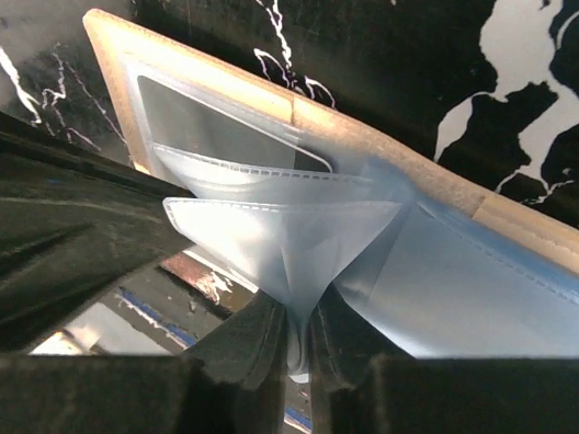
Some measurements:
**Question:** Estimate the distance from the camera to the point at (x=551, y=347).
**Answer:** About 10.6 centimetres.

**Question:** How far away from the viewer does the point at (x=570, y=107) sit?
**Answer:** The point at (x=570, y=107) sits about 7.2 centimetres away.

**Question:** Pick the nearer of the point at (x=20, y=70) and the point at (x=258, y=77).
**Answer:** The point at (x=258, y=77), it seems.

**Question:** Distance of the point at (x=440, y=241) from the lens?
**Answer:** The point at (x=440, y=241) sits about 10.4 centimetres away.

